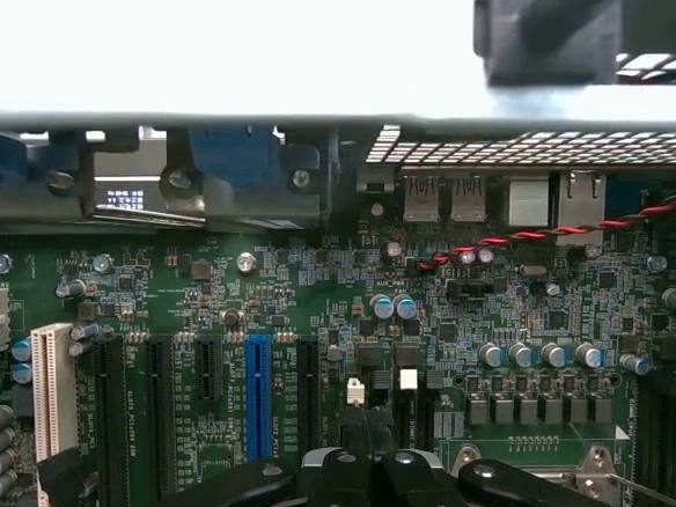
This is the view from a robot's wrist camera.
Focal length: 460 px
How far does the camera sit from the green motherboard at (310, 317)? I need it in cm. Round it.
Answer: about 19 centimeters
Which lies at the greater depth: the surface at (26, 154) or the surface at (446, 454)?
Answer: the surface at (446, 454)
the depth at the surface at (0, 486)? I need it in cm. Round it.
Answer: about 18 centimeters
